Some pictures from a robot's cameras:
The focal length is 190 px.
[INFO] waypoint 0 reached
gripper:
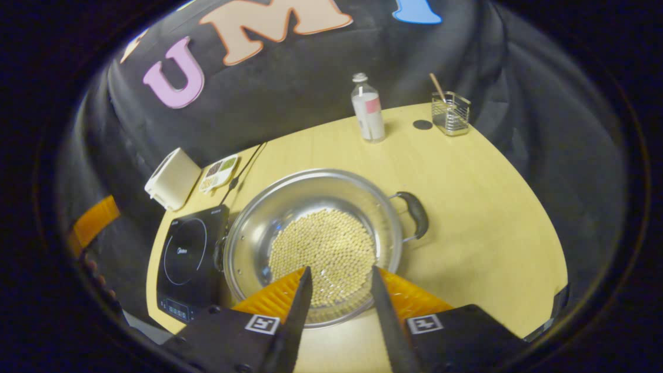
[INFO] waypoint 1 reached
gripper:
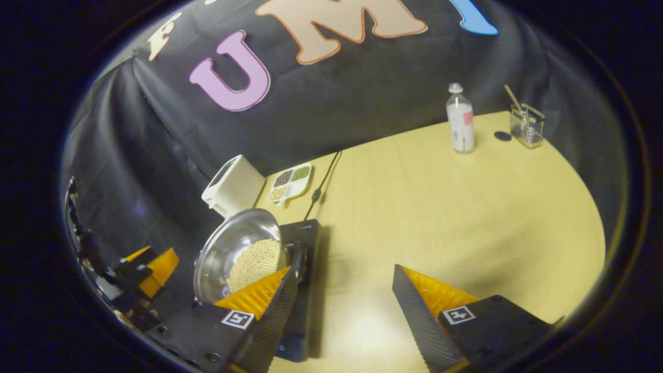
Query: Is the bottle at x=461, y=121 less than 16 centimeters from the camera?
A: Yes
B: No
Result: B
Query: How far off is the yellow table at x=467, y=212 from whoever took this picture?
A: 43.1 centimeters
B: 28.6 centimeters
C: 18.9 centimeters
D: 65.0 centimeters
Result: B
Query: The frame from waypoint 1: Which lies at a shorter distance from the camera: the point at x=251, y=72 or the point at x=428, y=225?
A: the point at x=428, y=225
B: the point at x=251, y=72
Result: A
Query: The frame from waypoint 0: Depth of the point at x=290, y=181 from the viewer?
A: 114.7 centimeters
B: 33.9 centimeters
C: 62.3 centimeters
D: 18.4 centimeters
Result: B
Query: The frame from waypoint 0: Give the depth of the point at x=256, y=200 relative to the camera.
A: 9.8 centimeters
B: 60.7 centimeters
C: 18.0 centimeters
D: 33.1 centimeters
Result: D
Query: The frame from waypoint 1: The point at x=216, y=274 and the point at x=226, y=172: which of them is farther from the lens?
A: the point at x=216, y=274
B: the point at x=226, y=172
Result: B
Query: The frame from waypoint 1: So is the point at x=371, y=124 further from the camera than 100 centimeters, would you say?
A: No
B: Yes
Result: A
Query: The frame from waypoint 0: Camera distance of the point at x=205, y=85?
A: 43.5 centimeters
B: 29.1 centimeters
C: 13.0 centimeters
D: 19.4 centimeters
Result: A
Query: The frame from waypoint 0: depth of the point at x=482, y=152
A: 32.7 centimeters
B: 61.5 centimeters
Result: A
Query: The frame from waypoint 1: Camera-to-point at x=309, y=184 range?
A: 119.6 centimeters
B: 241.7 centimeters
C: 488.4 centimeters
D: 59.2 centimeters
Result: D
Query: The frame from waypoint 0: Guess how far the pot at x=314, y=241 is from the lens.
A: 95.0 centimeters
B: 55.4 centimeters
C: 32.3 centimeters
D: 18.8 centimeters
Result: C
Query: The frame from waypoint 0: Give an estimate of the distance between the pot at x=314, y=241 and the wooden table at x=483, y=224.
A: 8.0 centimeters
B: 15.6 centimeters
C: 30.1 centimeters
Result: C
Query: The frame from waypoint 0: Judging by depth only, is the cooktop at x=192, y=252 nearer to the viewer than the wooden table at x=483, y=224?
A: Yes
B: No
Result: B
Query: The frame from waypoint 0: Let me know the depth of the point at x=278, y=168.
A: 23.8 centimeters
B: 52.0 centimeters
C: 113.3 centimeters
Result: B
